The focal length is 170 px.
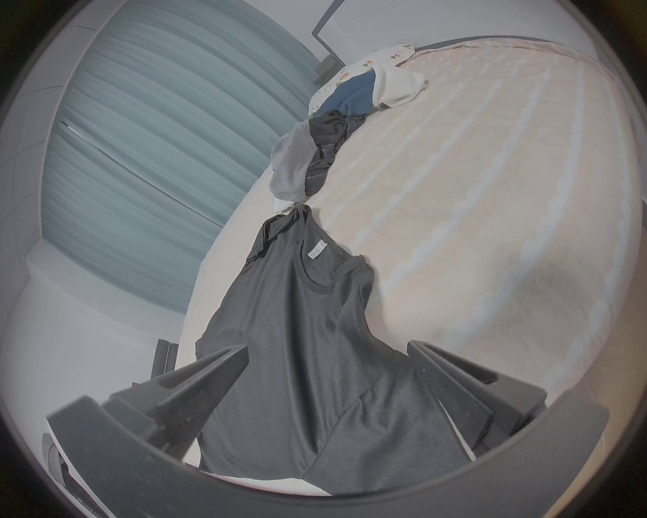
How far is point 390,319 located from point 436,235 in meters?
0.09

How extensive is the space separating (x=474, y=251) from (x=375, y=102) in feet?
1.37

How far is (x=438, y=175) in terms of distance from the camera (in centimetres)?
17.2

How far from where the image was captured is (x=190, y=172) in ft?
3.91

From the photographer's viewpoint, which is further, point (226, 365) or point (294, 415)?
point (294, 415)

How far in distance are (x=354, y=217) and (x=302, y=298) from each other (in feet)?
0.44

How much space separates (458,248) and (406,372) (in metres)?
0.11

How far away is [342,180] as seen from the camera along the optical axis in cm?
31.3

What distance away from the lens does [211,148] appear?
45.10 inches

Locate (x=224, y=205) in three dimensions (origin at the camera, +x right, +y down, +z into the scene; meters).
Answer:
(-0.913, -0.500, 1.467)

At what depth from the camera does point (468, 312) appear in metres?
0.10

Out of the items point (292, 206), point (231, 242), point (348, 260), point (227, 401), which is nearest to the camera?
point (348, 260)

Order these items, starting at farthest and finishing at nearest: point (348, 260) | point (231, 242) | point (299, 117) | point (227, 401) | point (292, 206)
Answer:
point (299, 117)
point (231, 242)
point (292, 206)
point (227, 401)
point (348, 260)

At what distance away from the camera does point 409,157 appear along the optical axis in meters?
0.22

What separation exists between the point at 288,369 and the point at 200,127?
5.638ft

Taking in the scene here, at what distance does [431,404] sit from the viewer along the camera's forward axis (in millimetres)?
88

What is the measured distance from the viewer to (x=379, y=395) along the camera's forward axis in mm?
115

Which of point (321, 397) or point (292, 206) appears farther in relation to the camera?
point (292, 206)

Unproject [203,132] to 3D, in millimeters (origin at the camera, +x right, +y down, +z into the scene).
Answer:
(-956, -1021, 1042)

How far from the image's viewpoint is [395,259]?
171 mm

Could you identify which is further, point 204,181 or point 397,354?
point 204,181

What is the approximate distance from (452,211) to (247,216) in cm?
79.8

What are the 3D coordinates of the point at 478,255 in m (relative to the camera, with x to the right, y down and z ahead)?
(0.127, -0.003, 0.114)
